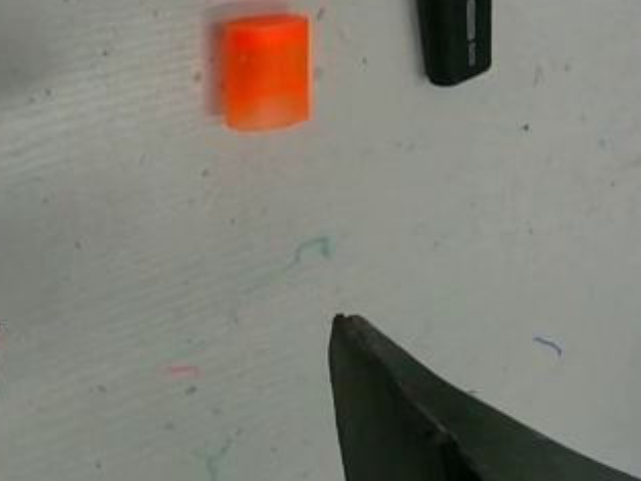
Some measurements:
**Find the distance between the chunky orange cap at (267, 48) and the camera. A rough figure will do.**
It's roughly 23 centimeters from the lens.

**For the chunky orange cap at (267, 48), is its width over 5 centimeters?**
no

